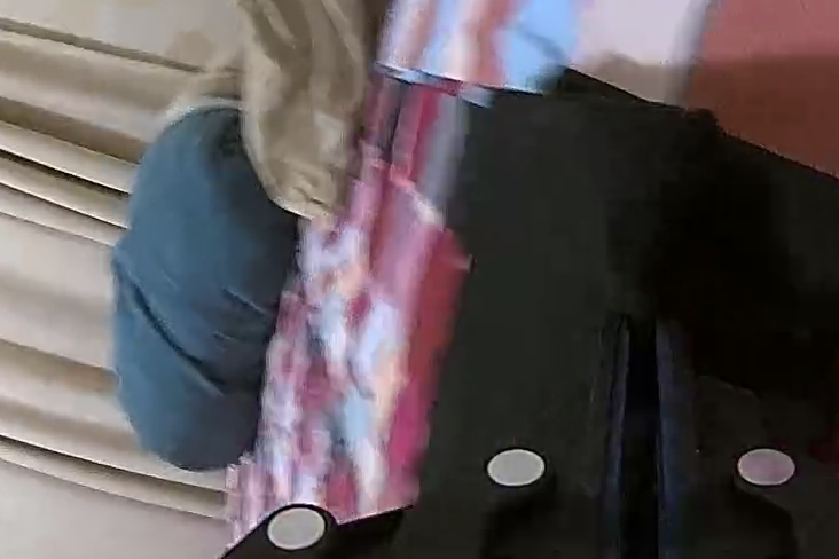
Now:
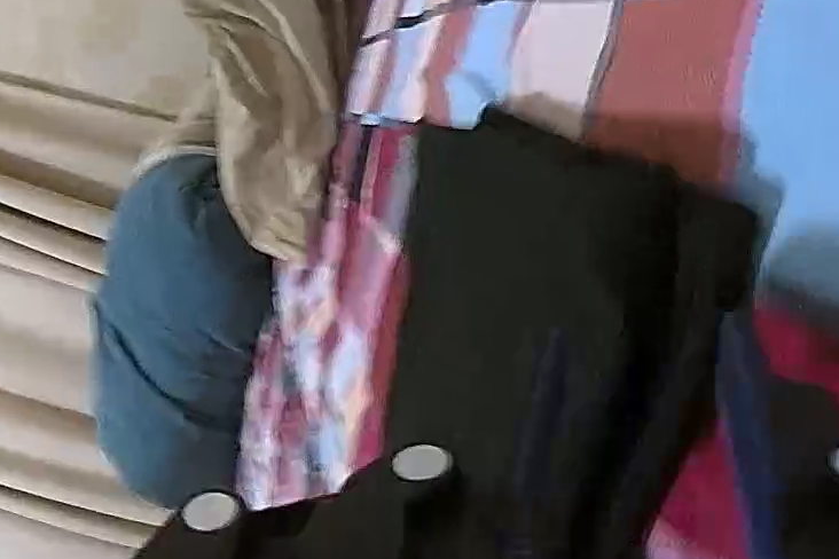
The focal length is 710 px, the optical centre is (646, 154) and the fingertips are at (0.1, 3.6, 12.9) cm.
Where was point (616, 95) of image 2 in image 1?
[717, 61]
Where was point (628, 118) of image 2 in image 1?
[734, 89]
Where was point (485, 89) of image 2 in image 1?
[546, 46]
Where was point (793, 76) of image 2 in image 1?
out of view
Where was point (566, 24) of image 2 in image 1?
out of view
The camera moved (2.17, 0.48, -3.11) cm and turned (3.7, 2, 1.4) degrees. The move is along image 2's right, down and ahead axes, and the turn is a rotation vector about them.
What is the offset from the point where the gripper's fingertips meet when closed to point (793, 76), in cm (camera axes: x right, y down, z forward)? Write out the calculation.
Same point in image 1: out of view, so can't triangulate
Depth ≈ 15.7 cm
Right of the camera = (x − centre x) × depth ÷ focal length = (793 − 646) × 15.7 ÷ 710 = 3.3 cm
Down from the camera = (y − centre y) × depth ÷ focal length = (76 − 154) × 15.7 ÷ 710 = -1.7 cm
Offset = (right, down, depth) − fingertips = (3.3, -1.7, 15.7) − (0.1, 3.6, 12.9) = (3.2, -5.3, 2.8) cm
Is that point where the fingertips would close? no
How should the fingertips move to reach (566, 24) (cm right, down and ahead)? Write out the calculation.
Same point in image 1: out of view, so can't triangulate
Depth ≈ 24.3 cm
Right of the camera = (x − centre x) × depth ÷ focal length = (566 − 646) × 24.3 ÷ 710 = -2.7 cm
Down from the camera = (y − centre y) × depth ÷ focal length = (24 − 154) × 24.3 ÷ 710 = -4.4 cm
Offset = (right, down, depth) − fingertips = (-2.7, -4.4, 24.3) − (0.1, 3.6, 12.9) = (-2.8, -8.0, 11.4) cm
Is that point where the fingertips would close? no
